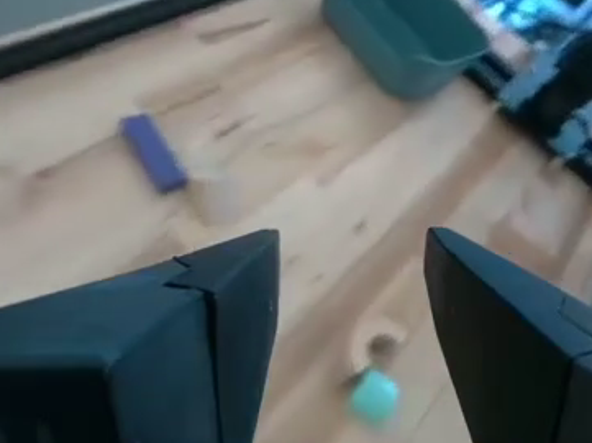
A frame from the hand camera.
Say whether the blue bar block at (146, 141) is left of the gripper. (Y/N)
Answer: Y
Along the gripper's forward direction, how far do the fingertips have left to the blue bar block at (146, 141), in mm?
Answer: ~346 millimeters
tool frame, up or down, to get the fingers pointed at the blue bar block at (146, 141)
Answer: down
